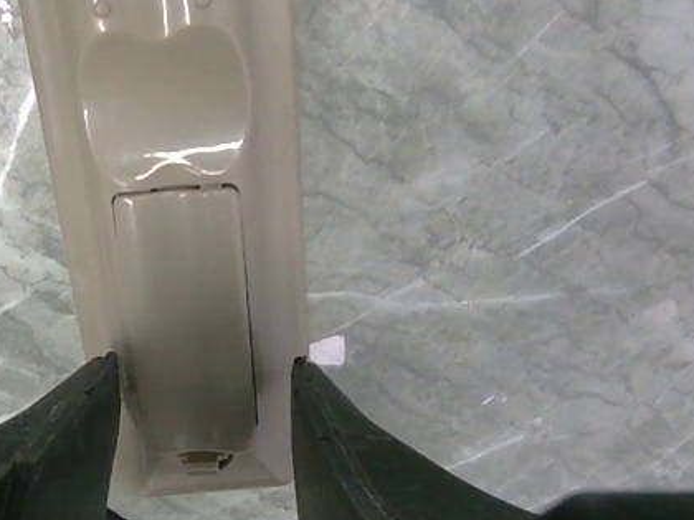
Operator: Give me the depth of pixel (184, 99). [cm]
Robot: 12.5 cm
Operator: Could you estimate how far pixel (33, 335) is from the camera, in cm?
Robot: 16.0 cm
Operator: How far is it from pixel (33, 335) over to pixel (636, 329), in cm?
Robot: 14.6 cm
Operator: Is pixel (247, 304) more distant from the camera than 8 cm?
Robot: Yes
